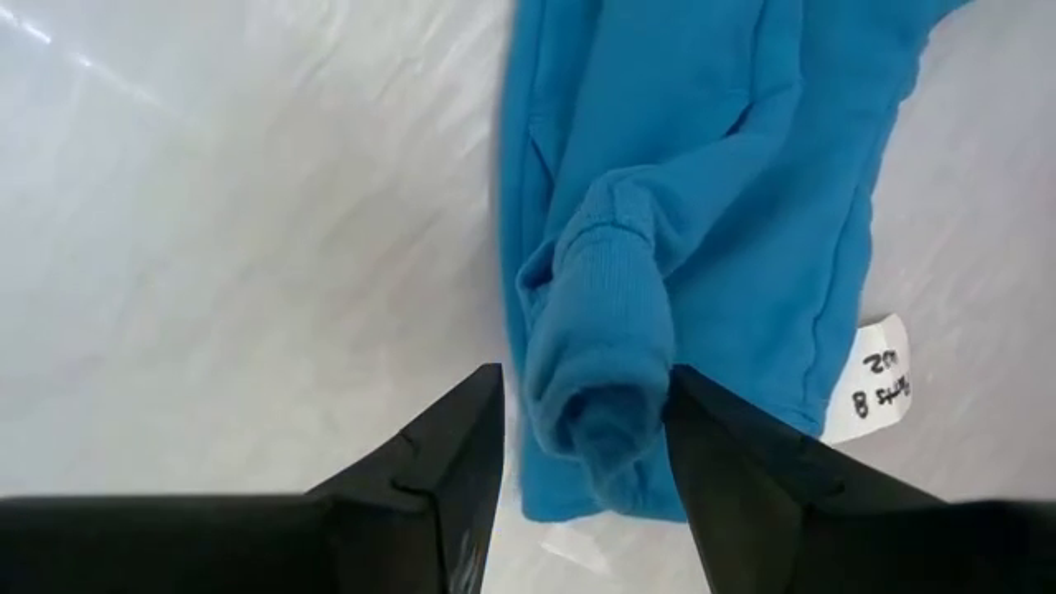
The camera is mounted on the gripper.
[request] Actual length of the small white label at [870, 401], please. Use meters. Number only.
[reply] 0.044
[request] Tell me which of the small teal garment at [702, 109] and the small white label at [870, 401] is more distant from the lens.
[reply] small white label
